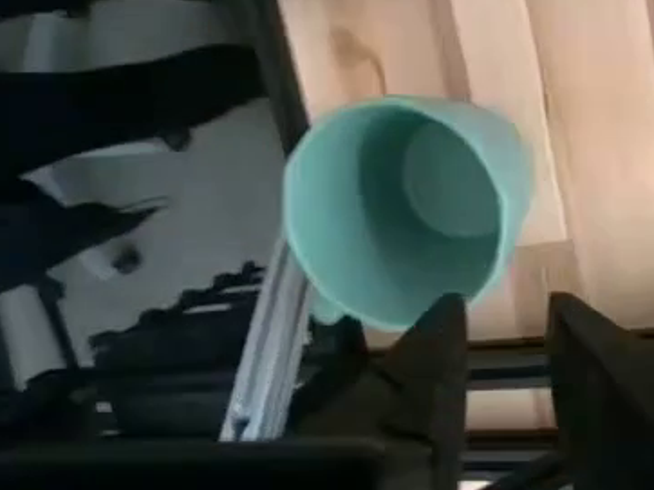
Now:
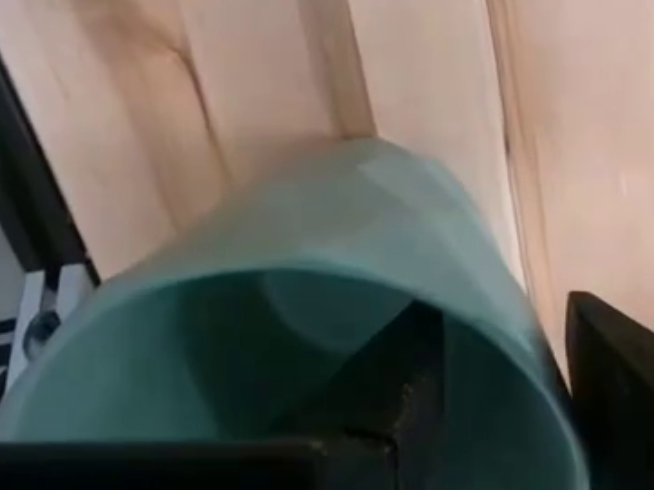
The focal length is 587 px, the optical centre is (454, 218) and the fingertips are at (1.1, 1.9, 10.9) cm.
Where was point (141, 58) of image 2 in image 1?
[355, 64]
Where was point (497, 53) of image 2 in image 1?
[538, 55]
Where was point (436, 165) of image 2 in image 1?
[503, 120]
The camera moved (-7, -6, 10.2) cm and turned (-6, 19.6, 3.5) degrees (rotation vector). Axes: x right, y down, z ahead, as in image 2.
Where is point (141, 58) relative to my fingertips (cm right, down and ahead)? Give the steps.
Match in image 1: (355, 64)
Lens distortion: small
Without the rotation = (355, 64) rotated by (6, -19.6, -3.5) degrees = (104, -16)
Disparity in y = -16 - 58 = -74 px
Pixels from centre = -16 - 218 = -234 px
Depth = (focal length · move down - pixels from centre · move ahead) / disparity = (587 · (-6) - (-234) · 10.2) / (-74) = (-3522 - (-2386.8)) / (-74) = -1135.2 / (-74) = 15.3 cm
Right of the camera = (x - centre x) · depth / focal length = (141 - 454) · 15.3 / 587 = -8.2 cm
Down from the camera = (y - centre y) · depth / focal length = (58 - 218) · 15.3 / 587 = -4.2 cm
From the fingertips = (right, down, depth) - fingertips = (-8.2, -4.2, 15.3) - (1.1, 1.9, 10.9) = (-9.3, -6.1, 4.4) cm
Between the fingers? no
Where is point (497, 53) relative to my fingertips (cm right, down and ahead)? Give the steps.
Match in image 1: (538, 55)
Lens distortion: small
Without the rotation = (538, 55) rotated by (6, -19.6, -3.5) degrees = (322, -15)
Disparity in x = 322 - 497 = -175 px
Pixels from centre = 322 - 454 = -132 px
Depth = (focal length · move right - pixels from centre · move ahead) / disparity = (587 · (-7) - (-132) · 10.2) / (-175) = (-4109 - (-1346.4)) / (-175) = -2762.6 / (-175) = 15.8 cm
Right of the camera = (x - centre x) · depth / focal length = (497 - 454) · 15.8 / 587 = 1.2 cm
Down from the camera = (y - centre y) · depth / focal length = (53 - 218) · 15.8 / 587 = -4.4 cm
From the fingertips = (right, down, depth) - fingertips = (1.2, -4.4, 15.8) - (1.1, 1.9, 10.9) = (0.1, -6.3, 4.9) cm
Between the fingers? no
